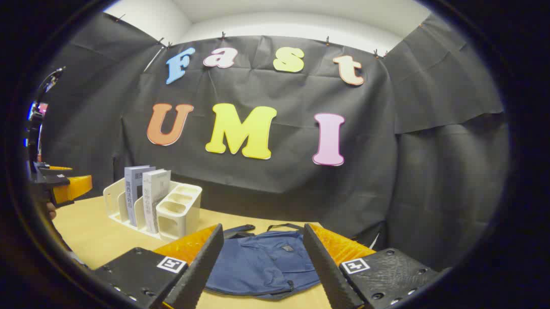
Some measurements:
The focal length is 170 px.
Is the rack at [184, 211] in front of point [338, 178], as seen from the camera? yep
